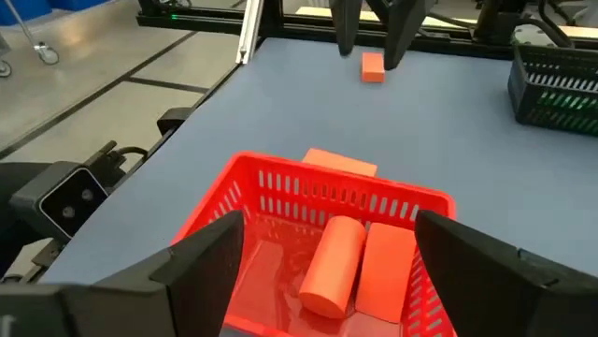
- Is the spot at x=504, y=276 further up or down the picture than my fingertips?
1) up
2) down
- 2
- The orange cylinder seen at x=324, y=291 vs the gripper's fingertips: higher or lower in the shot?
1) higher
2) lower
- 2
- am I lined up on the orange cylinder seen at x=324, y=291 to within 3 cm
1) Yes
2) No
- 2
